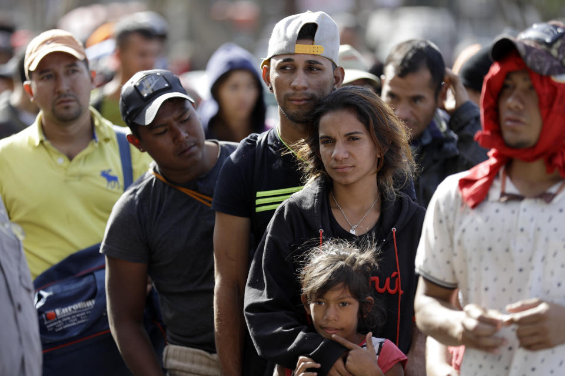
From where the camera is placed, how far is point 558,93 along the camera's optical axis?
452 centimetres

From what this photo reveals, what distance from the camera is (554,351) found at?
15.0ft

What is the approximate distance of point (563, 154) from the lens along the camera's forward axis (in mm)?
4648

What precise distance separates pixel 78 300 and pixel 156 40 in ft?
21.0

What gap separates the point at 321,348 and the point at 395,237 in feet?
2.04

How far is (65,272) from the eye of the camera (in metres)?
8.16

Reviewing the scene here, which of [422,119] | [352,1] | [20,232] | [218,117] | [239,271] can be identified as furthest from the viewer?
[352,1]

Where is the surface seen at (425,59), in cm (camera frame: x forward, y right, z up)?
(879, 86, 77)

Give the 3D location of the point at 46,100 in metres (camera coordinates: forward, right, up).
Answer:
(9.14, -1.47, 0.54)

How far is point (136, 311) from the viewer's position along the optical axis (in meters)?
7.58

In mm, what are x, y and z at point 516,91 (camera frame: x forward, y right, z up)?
(4695, 746, 307)

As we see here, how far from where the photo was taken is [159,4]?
4109cm

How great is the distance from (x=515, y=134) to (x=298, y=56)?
225 cm

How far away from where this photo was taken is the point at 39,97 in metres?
9.23

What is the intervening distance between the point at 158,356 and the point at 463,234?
3491 millimetres

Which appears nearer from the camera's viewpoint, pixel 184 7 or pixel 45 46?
pixel 45 46

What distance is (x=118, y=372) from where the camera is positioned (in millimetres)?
7996

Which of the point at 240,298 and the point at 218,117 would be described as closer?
the point at 240,298

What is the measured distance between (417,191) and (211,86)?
12.6 ft

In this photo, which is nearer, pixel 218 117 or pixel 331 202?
pixel 331 202

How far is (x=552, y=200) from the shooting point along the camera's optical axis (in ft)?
15.1

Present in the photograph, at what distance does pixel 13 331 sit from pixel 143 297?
2.85 m

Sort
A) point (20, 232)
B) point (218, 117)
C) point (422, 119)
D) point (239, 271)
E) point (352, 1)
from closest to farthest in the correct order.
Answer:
point (20, 232) → point (239, 271) → point (422, 119) → point (218, 117) → point (352, 1)
